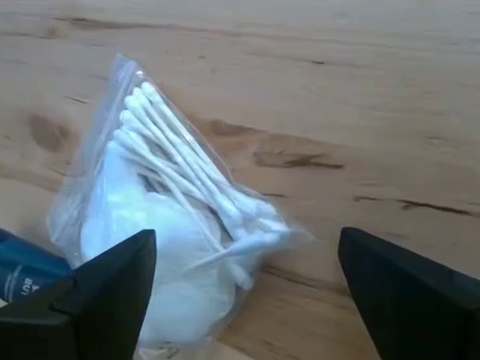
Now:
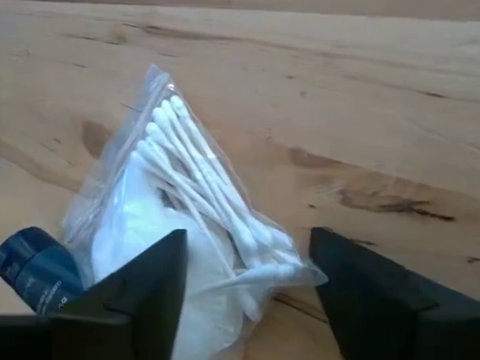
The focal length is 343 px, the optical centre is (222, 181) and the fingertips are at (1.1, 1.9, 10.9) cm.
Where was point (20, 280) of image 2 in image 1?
out of view
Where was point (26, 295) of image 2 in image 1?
out of view
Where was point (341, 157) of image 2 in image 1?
[251, 124]
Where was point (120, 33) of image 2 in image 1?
[50, 27]
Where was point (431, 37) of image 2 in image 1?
[311, 13]
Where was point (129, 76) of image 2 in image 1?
[66, 68]
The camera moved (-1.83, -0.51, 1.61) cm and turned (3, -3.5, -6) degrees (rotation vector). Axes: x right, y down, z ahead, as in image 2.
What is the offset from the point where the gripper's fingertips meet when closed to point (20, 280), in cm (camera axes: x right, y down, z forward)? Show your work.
Same point in image 1: out of view, so can't triangulate
Estimated depth ≈ 15.3 cm
Right of the camera = (x − centre x) × depth ÷ focal length = (20 − 222) × 15.3 ÷ 343 = -9.0 cm
Down from the camera = (y − centre y) × depth ÷ focal length = (280 − 181) × 15.3 ÷ 343 = 4.4 cm
From the fingertips = (right, down, depth) − fingertips = (-9.0, 4.4, 15.3) − (1.1, 1.9, 10.9) = (-10.1, 2.5, 4.4) cm
If I closed now, would that point be between the fingertips? no
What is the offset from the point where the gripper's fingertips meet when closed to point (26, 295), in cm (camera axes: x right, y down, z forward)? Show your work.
Same point in image 1: out of view, so can't triangulate
Estimated depth ≈ 15.1 cm
Right of the camera = (x − centre x) × depth ÷ focal length = (26 − 222) × 15.1 ÷ 343 = -8.6 cm
Down from the camera = (y − centre y) × depth ÷ focal length = (295 − 181) × 15.1 ÷ 343 = 5.0 cm
From the fingertips = (right, down, depth) − fingertips = (-8.6, 5.0, 15.1) − (1.1, 1.9, 10.9) = (-9.7, 3.1, 4.2) cm
If I closed now, would that point be between the fingertips? no
